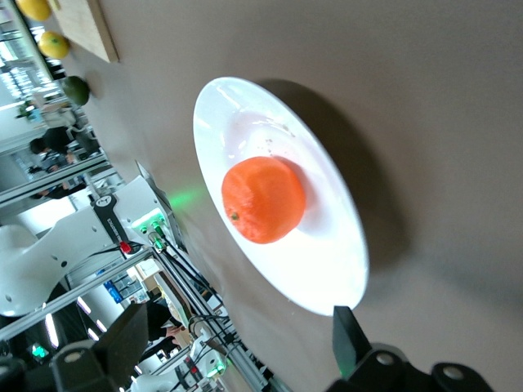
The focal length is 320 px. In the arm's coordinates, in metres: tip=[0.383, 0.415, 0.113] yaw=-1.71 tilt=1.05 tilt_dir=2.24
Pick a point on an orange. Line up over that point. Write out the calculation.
Orange: at (263, 200)
Spot straight below the gripper: (350, 228)
Offset right in the picture: about -0.065 m
Offset up in the picture: about -0.013 m (measured in the arm's xy plane; from this camera angle, the point appears above the landing spot)
Picture right, in the arm's axes = (cos(yaw), sin(yaw)) = (cos(-1.71), sin(-1.71)) = (-0.139, -0.990)
Picture up, in the arm's axes = (-sin(yaw), cos(yaw)) = (0.990, -0.139)
Move = offset right * picture right + offset up * picture up = -0.065 * (-0.139, -0.990) + (-0.013) * (0.990, -0.139) = (-0.004, 0.066) m
New position = tip + move = (0.383, 0.415) + (-0.004, 0.066) = (0.379, 0.481) m
Distance to move = sqrt((-0.004)^2 + 0.066^2) = 0.066 m
Lined up before moving (within 0.02 m)? 0.066 >= 0.02, so no
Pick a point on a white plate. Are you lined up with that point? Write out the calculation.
White plate: at (327, 269)
Spot straight below the gripper: (350, 228)
Offset right in the picture: about -0.010 m
Offset up in the picture: about -0.067 m
Picture right, in the arm's axes = (cos(yaw), sin(yaw)) = (cos(-1.71), sin(-1.71)) = (-0.139, -0.990)
Picture up, in the arm's axes = (-sin(yaw), cos(yaw)) = (0.990, -0.139)
Move = offset right * picture right + offset up * picture up = -0.010 * (-0.139, -0.990) + (-0.067) * (0.990, -0.139) = (-0.065, 0.019) m
New position = tip + move = (0.383, 0.415) + (-0.065, 0.019) = (0.318, 0.434) m
Distance to move = sqrt((-0.065)^2 + 0.019^2) = 0.068 m
Lined up (within 0.02 m)? 0.068 >= 0.02, so no
